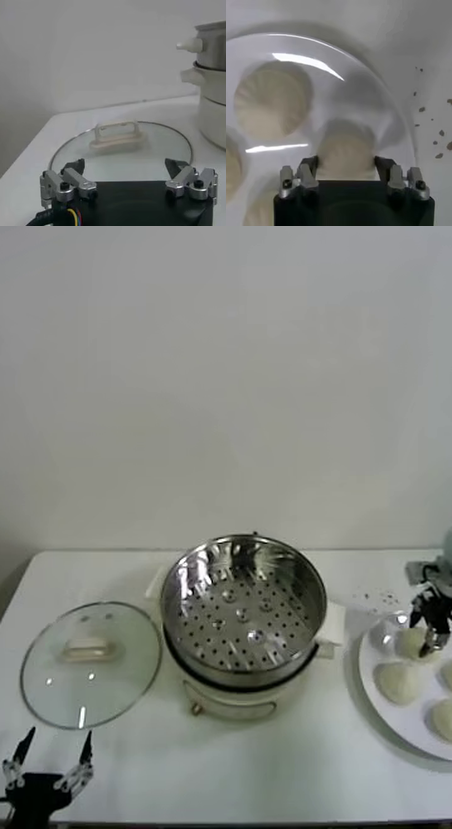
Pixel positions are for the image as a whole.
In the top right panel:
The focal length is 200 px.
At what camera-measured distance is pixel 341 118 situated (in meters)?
0.25

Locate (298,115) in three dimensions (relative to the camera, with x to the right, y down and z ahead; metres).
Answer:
(-0.046, 0.003, 0.228)

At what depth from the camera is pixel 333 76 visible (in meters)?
0.24

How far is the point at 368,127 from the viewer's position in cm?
24.8

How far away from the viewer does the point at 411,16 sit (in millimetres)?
251

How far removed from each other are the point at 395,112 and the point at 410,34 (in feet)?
0.33

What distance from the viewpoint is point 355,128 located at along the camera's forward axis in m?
0.25

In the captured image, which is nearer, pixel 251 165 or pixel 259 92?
pixel 259 92

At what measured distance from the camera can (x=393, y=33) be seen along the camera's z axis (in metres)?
0.25

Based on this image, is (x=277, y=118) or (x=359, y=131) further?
(x=359, y=131)

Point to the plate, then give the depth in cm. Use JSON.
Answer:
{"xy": [324, 51], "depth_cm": 22.9}

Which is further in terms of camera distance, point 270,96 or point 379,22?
point 379,22

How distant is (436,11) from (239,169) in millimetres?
310

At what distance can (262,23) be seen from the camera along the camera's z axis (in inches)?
9.61

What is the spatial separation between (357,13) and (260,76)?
0.14 meters

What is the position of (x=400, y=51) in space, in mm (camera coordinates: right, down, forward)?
(77, -76, 252)

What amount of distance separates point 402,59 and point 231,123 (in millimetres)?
225

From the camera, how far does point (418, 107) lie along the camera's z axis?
257mm
